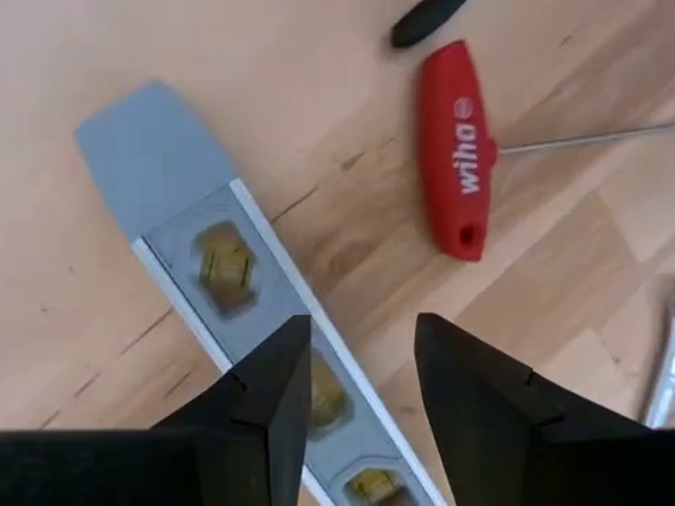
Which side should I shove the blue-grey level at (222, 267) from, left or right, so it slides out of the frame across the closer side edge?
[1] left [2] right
2
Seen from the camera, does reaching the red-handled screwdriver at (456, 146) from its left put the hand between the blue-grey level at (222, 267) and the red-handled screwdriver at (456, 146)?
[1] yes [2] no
1
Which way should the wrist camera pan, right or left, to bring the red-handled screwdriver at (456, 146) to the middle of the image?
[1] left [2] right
2
